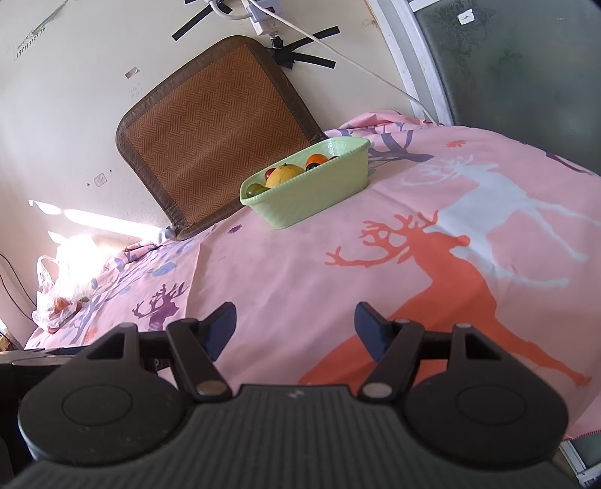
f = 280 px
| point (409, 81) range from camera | 54 cm |
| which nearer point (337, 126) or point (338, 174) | point (338, 174) |
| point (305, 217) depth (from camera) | 34 cm |
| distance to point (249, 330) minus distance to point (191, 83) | -28 cm |
